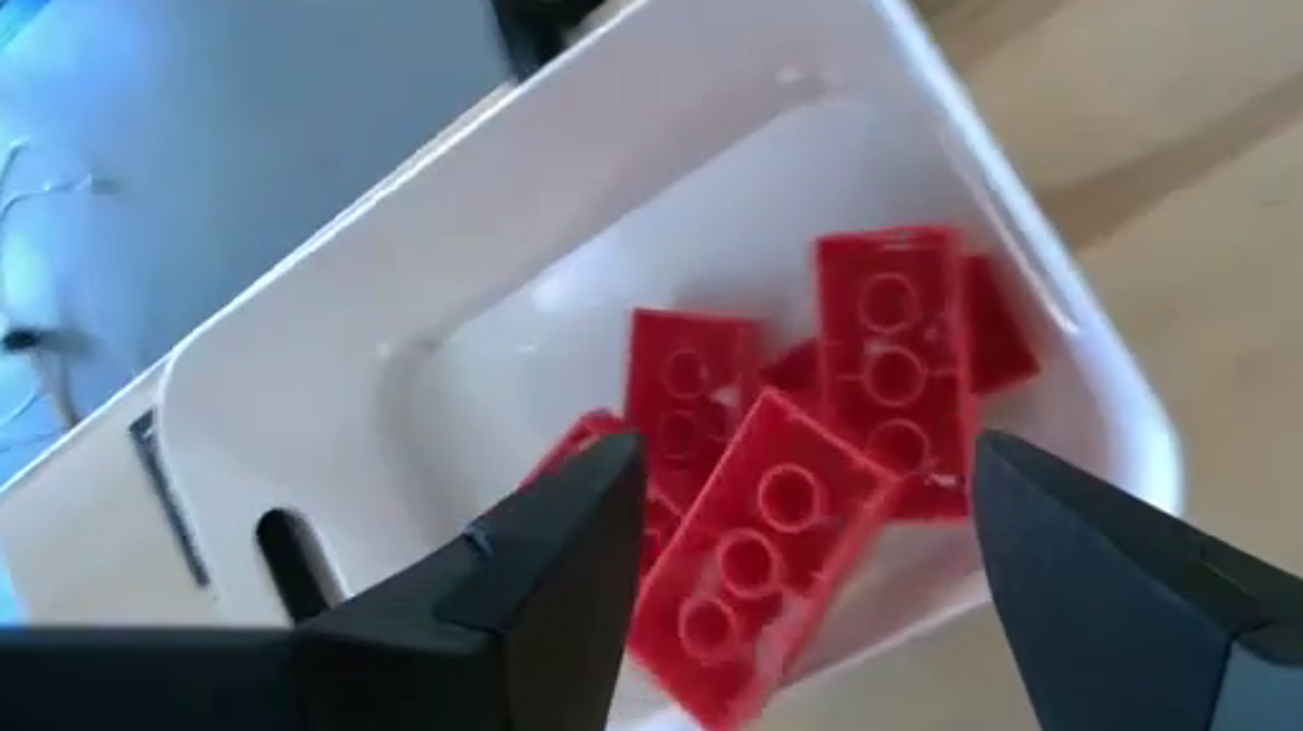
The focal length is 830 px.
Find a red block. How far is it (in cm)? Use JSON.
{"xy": [783, 521], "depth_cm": 16.3}
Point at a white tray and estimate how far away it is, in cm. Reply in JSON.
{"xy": [750, 123], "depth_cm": 22.9}
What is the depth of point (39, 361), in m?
1.49
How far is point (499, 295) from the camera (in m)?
0.25
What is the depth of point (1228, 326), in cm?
19.9
